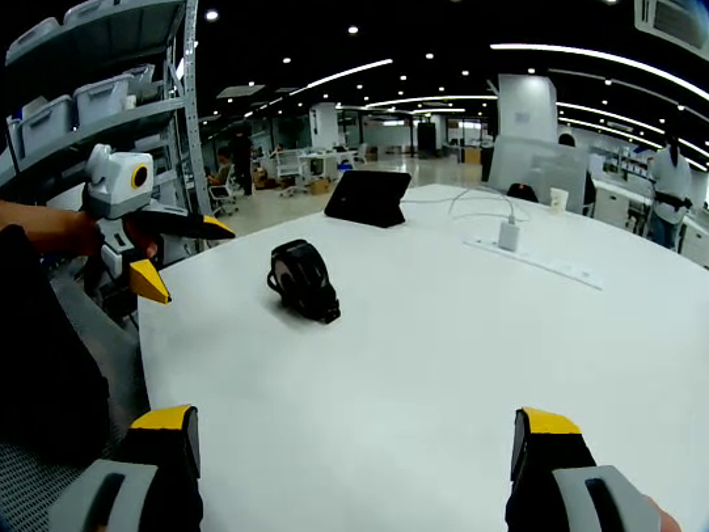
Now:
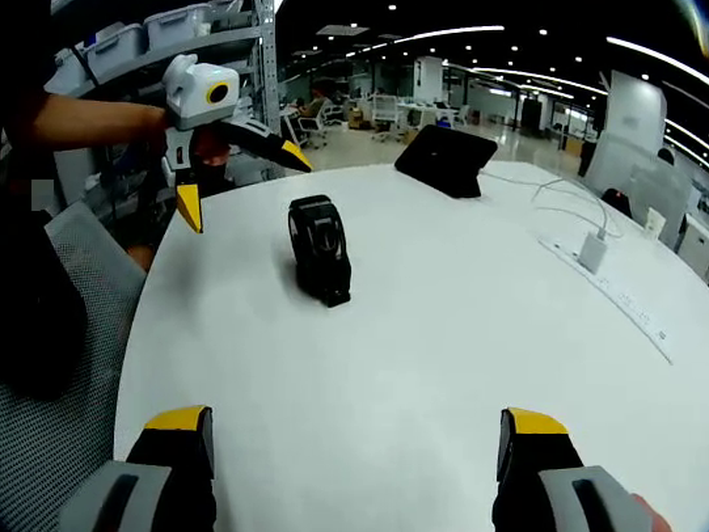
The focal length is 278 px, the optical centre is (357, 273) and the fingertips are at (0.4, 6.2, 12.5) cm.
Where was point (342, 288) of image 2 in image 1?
[332, 307]
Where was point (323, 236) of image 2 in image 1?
[312, 268]
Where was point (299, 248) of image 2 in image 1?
[289, 285]
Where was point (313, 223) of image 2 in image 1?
[302, 260]
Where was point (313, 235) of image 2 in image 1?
[304, 269]
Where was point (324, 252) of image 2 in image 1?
[315, 280]
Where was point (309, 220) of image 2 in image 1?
[298, 259]
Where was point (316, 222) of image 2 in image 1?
[304, 258]
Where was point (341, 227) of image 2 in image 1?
[321, 260]
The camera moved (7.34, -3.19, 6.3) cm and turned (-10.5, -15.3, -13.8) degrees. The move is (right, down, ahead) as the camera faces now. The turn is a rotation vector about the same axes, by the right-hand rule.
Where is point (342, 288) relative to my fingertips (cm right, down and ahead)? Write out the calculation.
Same point in image 1: (332, 307)
Lens distortion: small
Without the rotation = (332, 307) rotated by (10.5, 15.3, 13.8) degrees = (405, 258)
Parallax in x = 405 - 342 = 63 px
Pixels from centre = 405 - 357 = 48 px
Depth = (focal length · move right - pixels from centre · move ahead) / parallax = (278 · 7.34 - 48 · 6.3) / 63 = (2040.52 - 302.4) / 63 = 1738.12 / 63 = 27.6 cm
Right of the camera = (x - centre x) · depth / focal length = (342 - 357) · 27.6 / 278 = -1.5 cm
Down from the camera = (y - centre y) · depth / focal length = (288 - 273) · 27.6 / 278 = 1.5 cm
From the fingertips = (right, down, depth) - fingertips = (-1.5, 1.5, 27.6) - (0.4, 6.2, 12.5) = (-1.9, -4.7, 15.1) cm
If I closed now, would that point be between the fingertips? no
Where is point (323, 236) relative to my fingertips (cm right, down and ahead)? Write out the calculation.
Same point in image 1: (312, 268)
Lens distortion: small
Without the rotation = (312, 268) rotated by (10.5, 15.3, 13.8) degrees = (395, 215)
Parallax in x = 395 - 323 = 72 px
Pixels from centre = 395 - 357 = 38 px
Depth = (focal length · move right - pixels from centre · move ahead) / parallax = (278 · 7.34 - 38 · 6.3) / 72 = (2040.52 - 239.4) / 72 = 1801.12 / 72 = 25.0 cm
Right of the camera = (x - centre x) · depth / focal length = (323 - 357) · 25.0 / 278 = -3.1 cm
Down from the camera = (y - centre y) · depth / focal length = (236 - 273) · 25.0 / 278 = -3.3 cm
From the fingertips = (right, down, depth) - fingertips = (-3.1, -3.3, 25.0) - (0.4, 6.2, 12.5) = (-3.5, -9.5, 12.5) cm
If I closed now, would that point be between the fingertips? no
